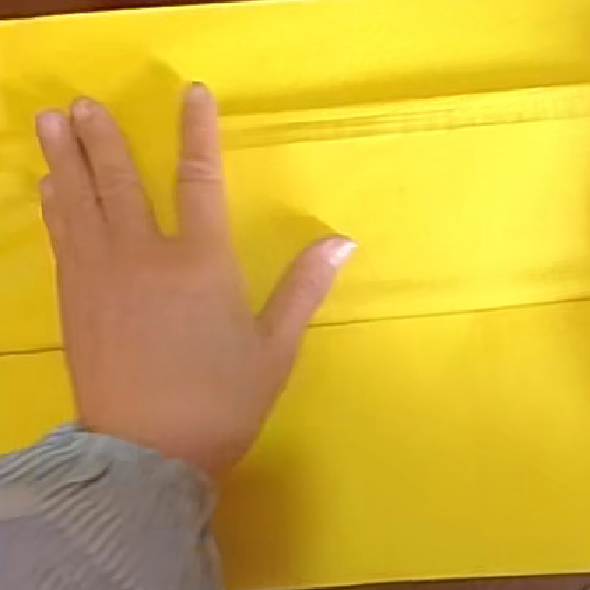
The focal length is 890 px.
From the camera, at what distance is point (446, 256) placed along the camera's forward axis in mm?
390

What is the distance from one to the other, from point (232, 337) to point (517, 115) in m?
0.162

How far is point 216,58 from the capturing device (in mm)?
416

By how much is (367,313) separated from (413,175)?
0.065 m

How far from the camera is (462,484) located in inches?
15.37

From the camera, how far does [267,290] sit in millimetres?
388

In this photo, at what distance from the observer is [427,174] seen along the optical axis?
0.391 meters

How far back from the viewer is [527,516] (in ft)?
1.280

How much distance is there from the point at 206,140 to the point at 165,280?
68 mm

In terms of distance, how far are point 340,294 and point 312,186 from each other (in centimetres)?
4.9

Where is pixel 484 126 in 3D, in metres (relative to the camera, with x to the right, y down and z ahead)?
(0.085, -0.076, 0.391)

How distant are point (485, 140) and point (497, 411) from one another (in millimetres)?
120

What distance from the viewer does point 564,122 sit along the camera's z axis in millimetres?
387

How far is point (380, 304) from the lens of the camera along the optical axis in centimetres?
39.2

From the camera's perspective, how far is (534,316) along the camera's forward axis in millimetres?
390

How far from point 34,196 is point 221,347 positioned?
12.6 centimetres

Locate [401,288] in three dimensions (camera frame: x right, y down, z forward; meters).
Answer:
(0.048, -0.003, 0.392)

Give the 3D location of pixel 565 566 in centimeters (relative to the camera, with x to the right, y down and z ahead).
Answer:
(11.9, 11.9, 39.1)
